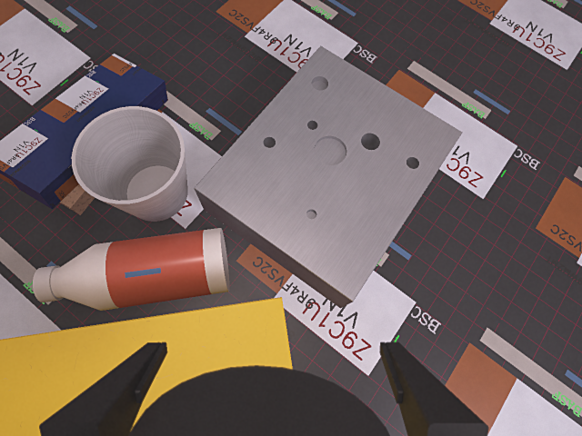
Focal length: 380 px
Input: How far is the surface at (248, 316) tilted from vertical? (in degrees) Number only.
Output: 90
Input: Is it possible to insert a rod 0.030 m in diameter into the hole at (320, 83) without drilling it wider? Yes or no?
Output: no
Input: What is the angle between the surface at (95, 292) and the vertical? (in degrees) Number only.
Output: 51
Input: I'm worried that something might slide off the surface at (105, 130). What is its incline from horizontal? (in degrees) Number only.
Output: 81
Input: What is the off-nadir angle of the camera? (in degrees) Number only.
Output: 19
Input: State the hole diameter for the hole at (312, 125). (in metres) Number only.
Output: 0.010
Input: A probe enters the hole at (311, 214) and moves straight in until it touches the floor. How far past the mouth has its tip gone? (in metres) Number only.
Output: 0.006
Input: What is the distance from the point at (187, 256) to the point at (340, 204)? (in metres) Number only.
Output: 0.139
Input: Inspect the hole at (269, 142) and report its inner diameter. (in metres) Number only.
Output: 0.012
